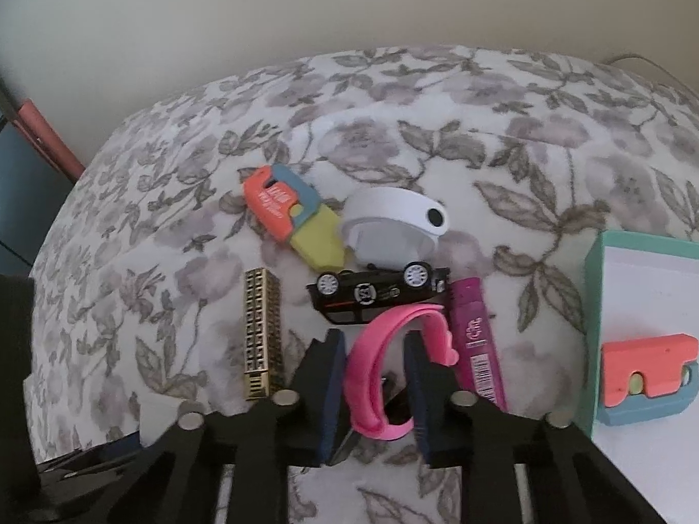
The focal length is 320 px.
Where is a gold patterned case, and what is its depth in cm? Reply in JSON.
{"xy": [261, 330], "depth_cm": 16.4}
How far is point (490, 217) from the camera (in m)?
0.184
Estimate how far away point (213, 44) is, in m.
0.388
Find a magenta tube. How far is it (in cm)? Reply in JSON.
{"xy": [478, 346], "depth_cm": 14.2}
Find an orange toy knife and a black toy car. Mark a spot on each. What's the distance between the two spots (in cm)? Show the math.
Orange toy knife: at (294, 215), depth ≈ 20.1 cm
Black toy car: at (375, 294), depth ≈ 14.9 cm
Gap in the image plane ≈ 6.9 cm
Depth gap = 20.1 − 14.9 = 5.2 cm
Straight-line distance = √(gap in the image plane² + depth gap²) = √(6.9² + 5.2²) = 8.6 cm
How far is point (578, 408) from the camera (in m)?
0.119
